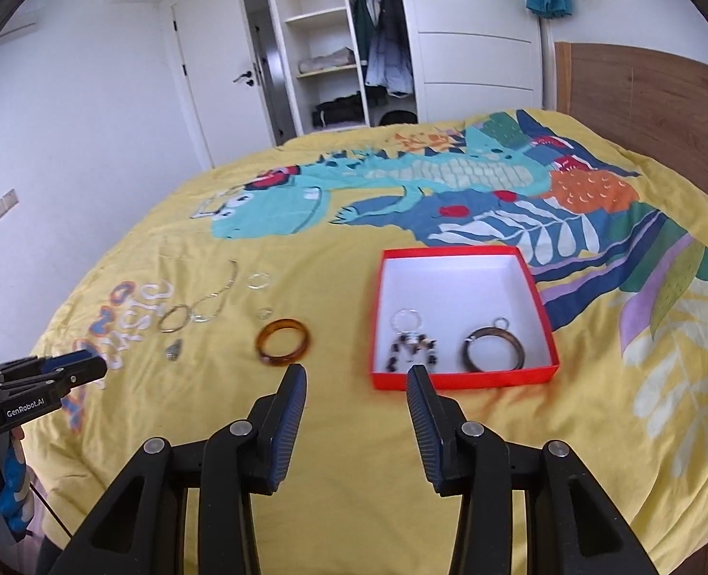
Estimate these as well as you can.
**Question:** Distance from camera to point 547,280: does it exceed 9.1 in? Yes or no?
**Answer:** yes

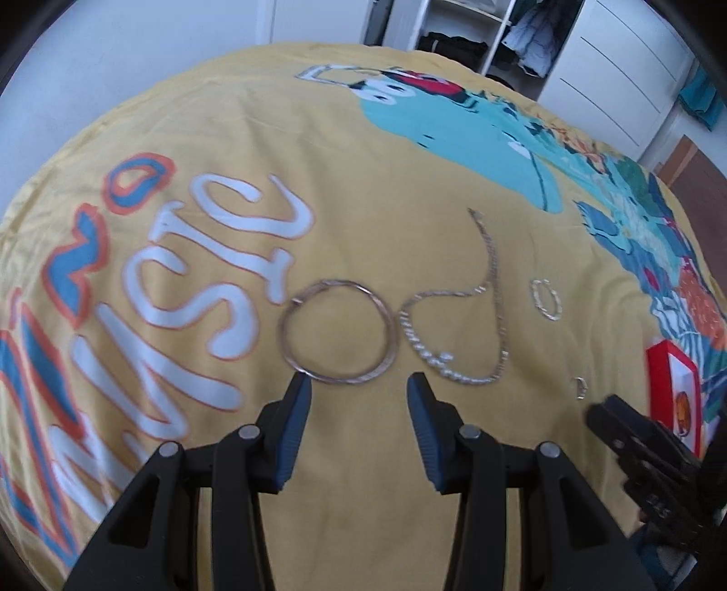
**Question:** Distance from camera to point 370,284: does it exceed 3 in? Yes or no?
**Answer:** yes

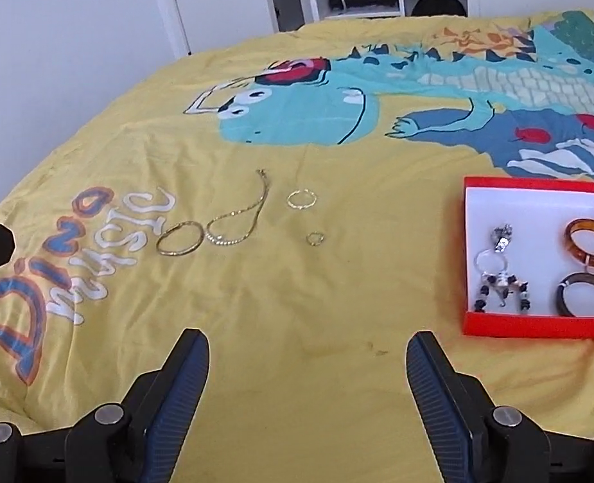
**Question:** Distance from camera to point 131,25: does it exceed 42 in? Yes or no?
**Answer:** yes

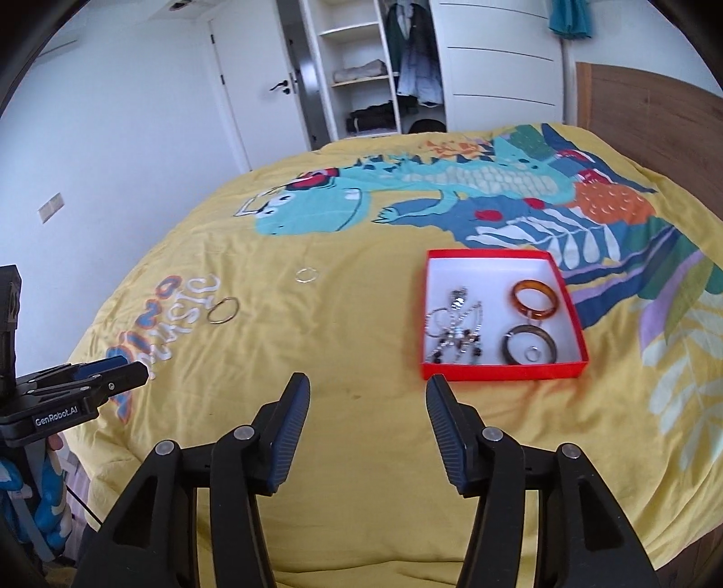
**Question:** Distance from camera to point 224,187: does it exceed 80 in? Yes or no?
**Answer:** no

